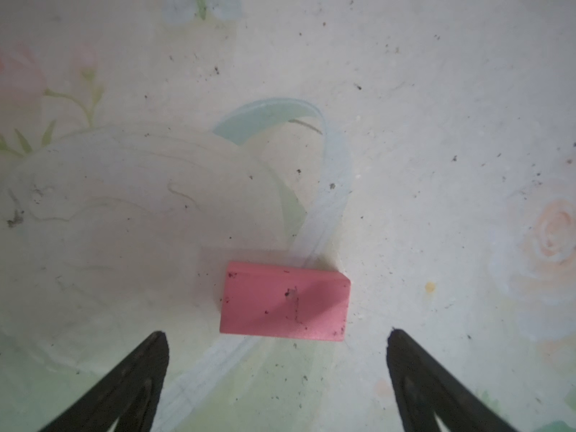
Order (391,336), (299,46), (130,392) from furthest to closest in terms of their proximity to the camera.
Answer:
(299,46) → (391,336) → (130,392)

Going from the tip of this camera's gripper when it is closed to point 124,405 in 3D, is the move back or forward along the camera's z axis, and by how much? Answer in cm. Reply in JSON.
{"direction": "back", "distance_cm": 2.7}

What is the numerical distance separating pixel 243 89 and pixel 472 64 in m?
0.128

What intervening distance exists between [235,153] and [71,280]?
0.098 meters

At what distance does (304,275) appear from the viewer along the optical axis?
12.0cm

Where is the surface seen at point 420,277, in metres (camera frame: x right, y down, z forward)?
(0.075, 0.032, 0.142)

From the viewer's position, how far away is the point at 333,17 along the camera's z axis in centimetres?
12.4

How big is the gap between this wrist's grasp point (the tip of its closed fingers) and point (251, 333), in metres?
0.024

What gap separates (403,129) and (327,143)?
0.144 ft

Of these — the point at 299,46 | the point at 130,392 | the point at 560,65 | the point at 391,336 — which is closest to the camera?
the point at 130,392

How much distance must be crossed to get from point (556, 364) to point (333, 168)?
0.594 feet

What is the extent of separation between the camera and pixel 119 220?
0.381 feet

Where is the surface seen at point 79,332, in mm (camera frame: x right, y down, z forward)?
(-102, 53, 117)

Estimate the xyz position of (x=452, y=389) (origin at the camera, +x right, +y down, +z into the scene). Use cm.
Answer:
(4.4, 4.4, 6.9)

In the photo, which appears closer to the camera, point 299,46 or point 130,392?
point 130,392

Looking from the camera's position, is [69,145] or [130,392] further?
[69,145]

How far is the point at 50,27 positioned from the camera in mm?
106

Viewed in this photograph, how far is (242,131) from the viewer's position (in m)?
0.122

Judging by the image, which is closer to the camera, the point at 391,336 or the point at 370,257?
the point at 391,336

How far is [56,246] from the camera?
0.371 ft

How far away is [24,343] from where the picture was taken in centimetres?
11.4

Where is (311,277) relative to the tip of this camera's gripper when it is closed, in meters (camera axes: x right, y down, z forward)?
(0.015, -0.020, 0.024)

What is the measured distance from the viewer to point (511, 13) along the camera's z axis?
0.139 m

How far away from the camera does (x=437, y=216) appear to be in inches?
5.54

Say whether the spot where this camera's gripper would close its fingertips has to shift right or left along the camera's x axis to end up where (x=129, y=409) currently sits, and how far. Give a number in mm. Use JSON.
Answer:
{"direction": "left", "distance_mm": 45}

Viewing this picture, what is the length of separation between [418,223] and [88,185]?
172mm

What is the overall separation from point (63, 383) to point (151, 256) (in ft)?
0.235
